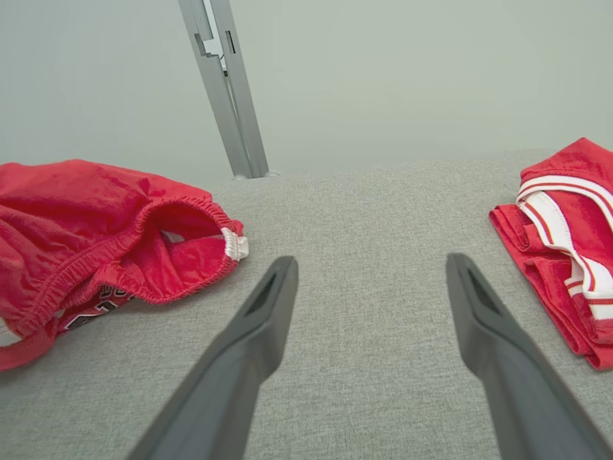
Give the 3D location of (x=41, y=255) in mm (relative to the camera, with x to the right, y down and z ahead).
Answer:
(-165, 16, 252)

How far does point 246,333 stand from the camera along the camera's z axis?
0.083 m

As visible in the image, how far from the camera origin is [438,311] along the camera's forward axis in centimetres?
24.6

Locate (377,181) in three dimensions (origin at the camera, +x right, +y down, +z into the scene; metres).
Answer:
(0.082, -0.056, 0.426)

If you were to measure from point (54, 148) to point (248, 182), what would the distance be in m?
0.534

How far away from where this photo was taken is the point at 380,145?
0.740 m

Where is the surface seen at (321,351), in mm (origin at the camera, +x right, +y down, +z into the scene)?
(10, 78, 237)

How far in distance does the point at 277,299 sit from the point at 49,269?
0.224 meters

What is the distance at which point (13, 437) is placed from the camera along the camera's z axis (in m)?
0.228

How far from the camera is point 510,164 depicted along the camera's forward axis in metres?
0.420

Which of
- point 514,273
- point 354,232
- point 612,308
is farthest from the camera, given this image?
point 354,232

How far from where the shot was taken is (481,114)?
0.690 metres

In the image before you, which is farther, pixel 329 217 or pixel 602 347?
pixel 329 217

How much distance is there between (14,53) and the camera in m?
0.693

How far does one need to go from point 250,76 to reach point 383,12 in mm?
256

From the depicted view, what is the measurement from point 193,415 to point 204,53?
713 mm

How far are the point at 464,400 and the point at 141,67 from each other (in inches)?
28.76

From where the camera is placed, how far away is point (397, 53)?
643 millimetres

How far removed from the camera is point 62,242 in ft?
0.860

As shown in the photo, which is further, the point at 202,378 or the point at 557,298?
the point at 557,298

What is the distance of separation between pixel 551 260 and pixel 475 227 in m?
0.076

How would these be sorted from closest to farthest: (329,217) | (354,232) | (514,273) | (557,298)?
(557,298) → (514,273) → (354,232) → (329,217)

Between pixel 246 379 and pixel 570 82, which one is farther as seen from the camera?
pixel 570 82
